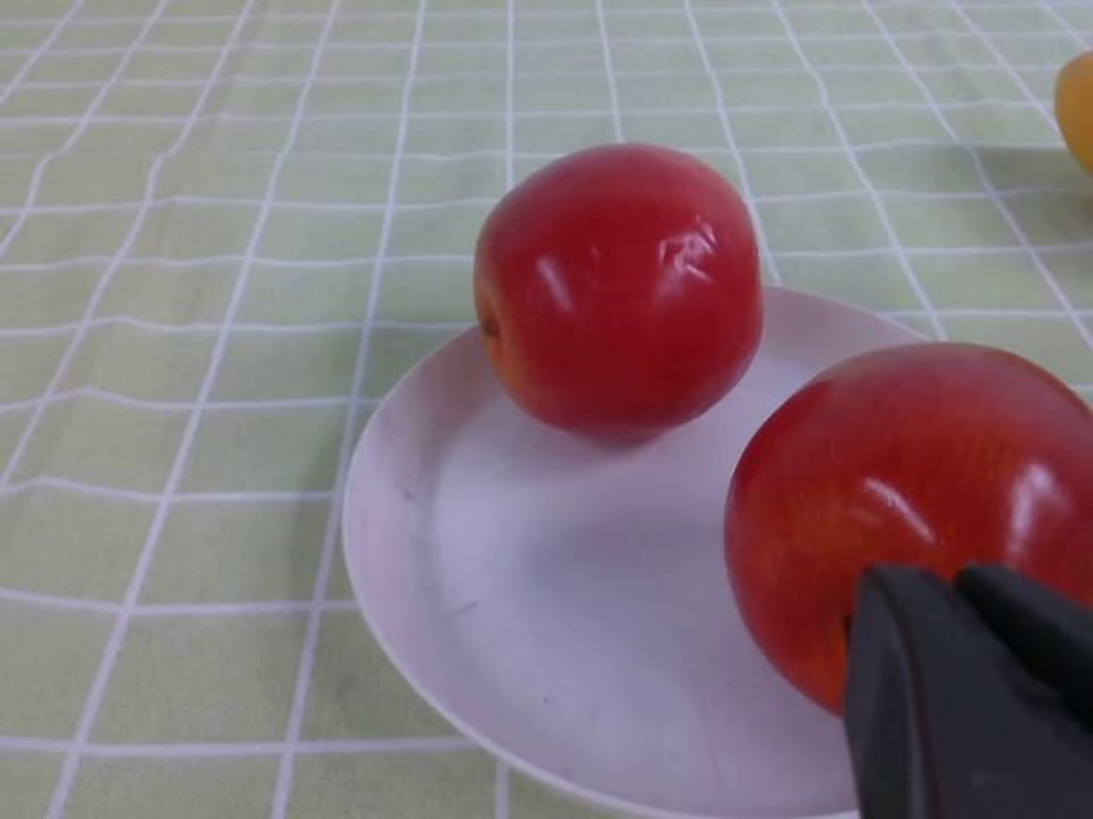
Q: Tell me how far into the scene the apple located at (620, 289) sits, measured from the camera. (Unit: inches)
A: Maybe 10 in.
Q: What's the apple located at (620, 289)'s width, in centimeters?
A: It's about 7 cm across.
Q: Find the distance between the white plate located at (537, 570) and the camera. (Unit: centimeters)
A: It's roughly 27 cm from the lens.
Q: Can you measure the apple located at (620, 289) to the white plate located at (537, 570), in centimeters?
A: I get 8 cm.
